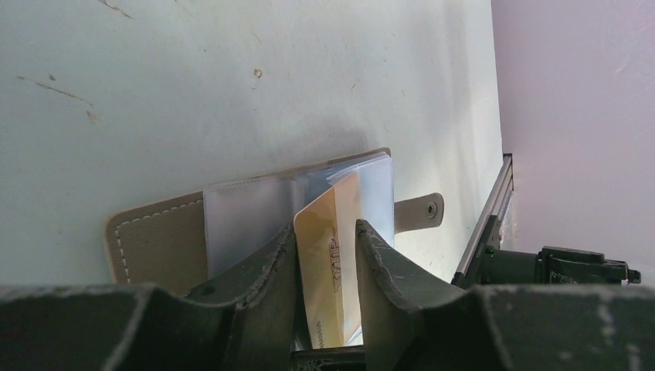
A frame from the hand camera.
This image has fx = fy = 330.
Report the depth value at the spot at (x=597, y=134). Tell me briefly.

56.4 centimetres.

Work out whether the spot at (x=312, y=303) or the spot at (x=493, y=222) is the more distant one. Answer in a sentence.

The spot at (x=493, y=222) is more distant.

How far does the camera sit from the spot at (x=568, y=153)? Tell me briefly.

60.2 centimetres or so.

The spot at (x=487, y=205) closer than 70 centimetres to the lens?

yep

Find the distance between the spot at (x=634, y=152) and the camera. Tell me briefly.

Roughly 54.9 centimetres.

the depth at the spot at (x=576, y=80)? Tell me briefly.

Depth: 54.6 centimetres.

